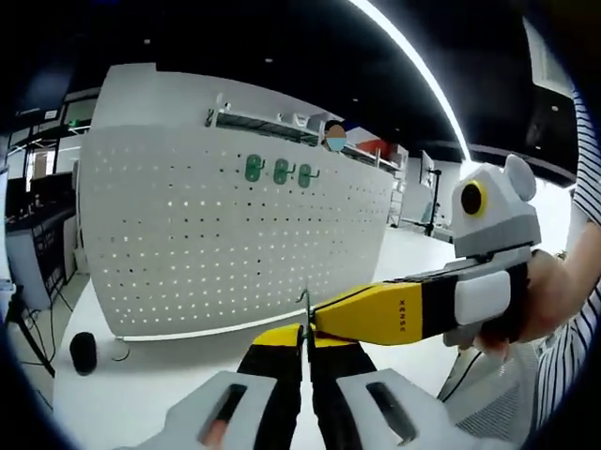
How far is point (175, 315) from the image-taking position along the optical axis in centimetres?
28.2

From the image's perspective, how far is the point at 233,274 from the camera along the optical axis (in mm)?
332

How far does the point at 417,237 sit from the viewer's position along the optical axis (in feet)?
5.287

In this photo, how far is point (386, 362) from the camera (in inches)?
12.01

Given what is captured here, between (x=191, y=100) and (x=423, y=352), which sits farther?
(x=191, y=100)

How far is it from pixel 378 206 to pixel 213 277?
44.5 cm

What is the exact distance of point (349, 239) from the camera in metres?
0.484

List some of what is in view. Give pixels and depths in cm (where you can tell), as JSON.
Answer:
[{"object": "thin metal hook wire", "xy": [306, 307]}, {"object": "white pegboard", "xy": [235, 234], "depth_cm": 31.7}, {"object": "white table", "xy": [141, 375]}]

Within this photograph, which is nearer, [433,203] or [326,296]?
[326,296]

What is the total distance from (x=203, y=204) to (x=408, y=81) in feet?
10.445

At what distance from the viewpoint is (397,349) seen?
13.34 inches

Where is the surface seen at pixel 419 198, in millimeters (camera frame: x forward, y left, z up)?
(4444, -3013, 850)

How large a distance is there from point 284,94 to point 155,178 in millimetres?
3263

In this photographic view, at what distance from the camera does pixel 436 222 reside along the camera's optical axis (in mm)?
3218

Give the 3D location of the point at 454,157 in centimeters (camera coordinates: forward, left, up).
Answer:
(409.3, -431.0, 209.7)

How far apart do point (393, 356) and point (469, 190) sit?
0.364 meters

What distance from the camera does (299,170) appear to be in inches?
13.86

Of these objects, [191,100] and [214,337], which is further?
[191,100]
